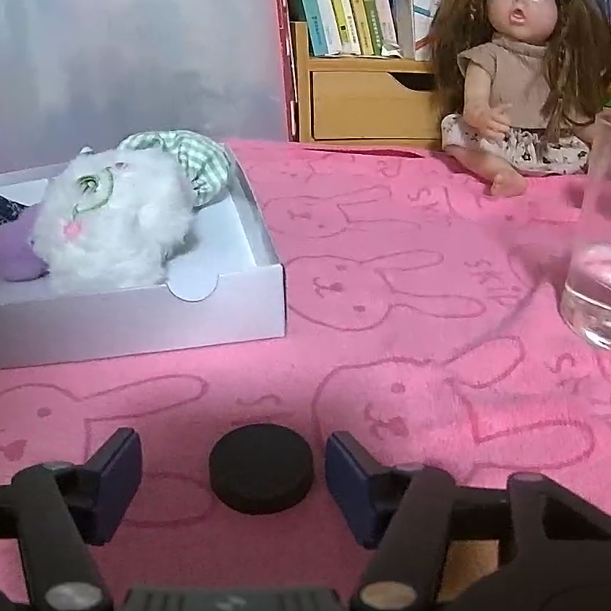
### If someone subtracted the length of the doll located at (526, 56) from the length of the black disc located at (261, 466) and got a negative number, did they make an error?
no

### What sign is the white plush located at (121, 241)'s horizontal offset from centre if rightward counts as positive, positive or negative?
negative

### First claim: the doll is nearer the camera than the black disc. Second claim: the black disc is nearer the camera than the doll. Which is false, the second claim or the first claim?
the first claim

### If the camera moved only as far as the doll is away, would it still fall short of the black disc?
no

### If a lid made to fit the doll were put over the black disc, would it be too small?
no

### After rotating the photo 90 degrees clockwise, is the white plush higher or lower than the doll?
higher

